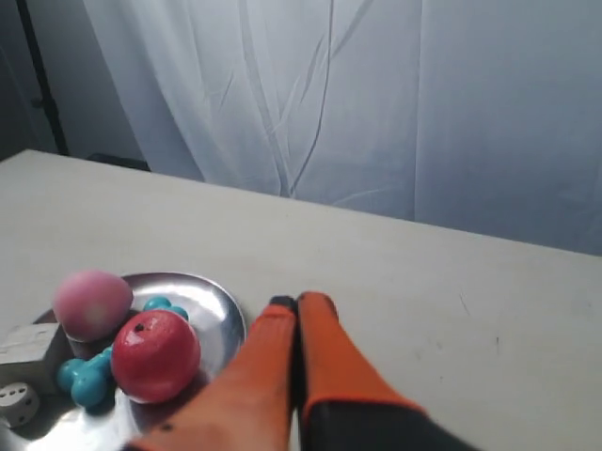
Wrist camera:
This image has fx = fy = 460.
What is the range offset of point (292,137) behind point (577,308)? 13.4 in
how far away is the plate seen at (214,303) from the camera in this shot 20.9 in
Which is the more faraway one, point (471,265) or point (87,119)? point (87,119)
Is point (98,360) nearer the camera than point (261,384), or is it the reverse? point (261,384)
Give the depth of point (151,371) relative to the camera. 16.3 in
